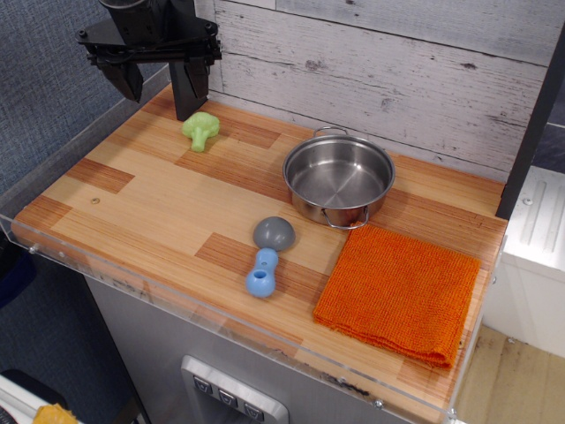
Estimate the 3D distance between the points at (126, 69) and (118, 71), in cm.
1.5
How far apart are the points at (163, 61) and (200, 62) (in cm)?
3.3
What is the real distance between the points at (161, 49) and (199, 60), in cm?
3.2
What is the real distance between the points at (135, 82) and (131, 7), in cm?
10.5
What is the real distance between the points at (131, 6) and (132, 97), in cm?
11.0
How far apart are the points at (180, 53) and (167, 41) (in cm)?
1.9
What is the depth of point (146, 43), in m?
0.377
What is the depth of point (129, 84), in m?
0.420
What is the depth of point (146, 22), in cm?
35.8
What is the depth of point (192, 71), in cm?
40.1
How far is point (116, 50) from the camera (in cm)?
40.2
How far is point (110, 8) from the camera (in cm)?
33.6
